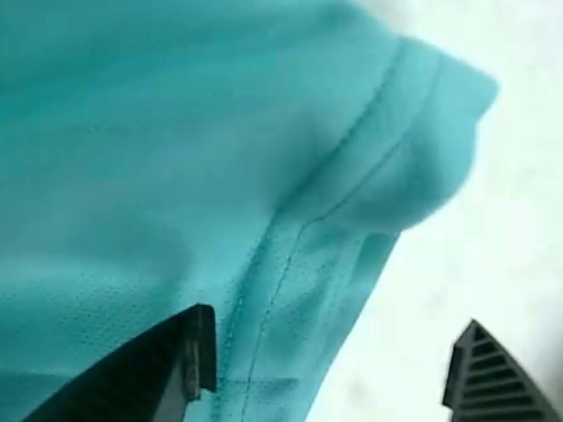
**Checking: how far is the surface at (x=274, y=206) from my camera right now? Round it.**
I'd say 0.14 meters.

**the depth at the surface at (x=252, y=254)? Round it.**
Around 0.14 meters.

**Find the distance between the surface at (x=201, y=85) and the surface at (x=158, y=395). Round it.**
Roughly 0.06 meters.

